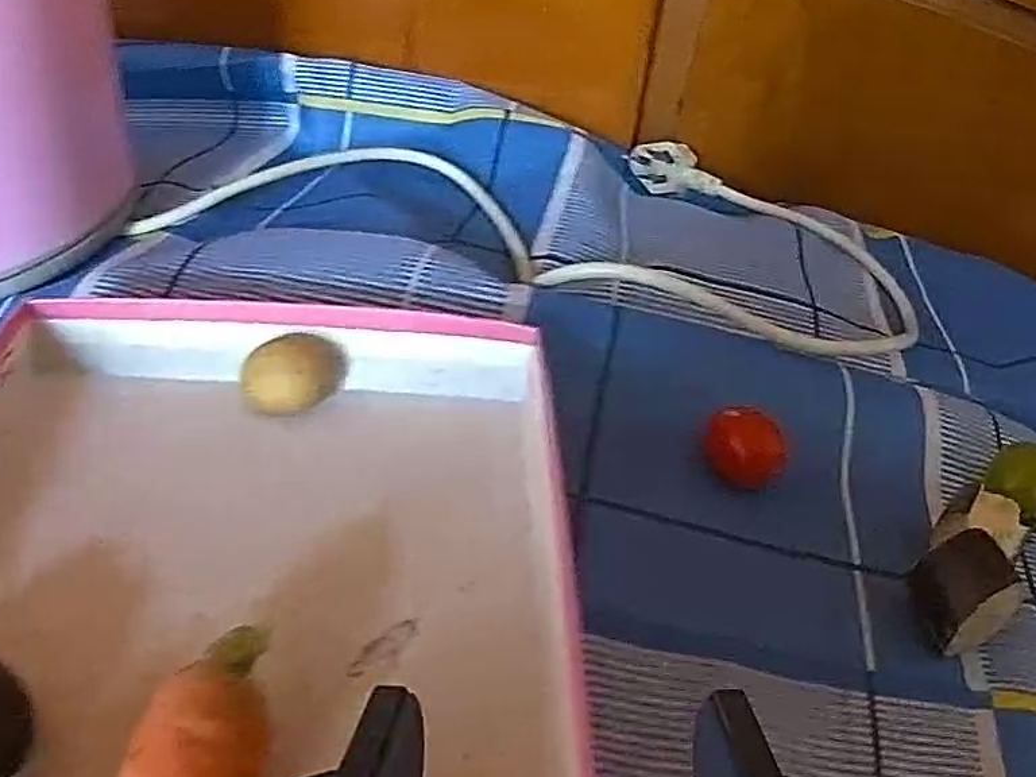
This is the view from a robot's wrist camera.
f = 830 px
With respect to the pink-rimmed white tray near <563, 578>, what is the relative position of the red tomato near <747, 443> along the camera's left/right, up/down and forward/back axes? right 63mm, then up 37mm, then forward 75mm
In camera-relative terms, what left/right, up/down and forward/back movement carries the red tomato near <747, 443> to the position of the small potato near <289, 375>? left 150mm, then up 21mm, then back 19mm
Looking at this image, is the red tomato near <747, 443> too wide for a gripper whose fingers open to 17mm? yes
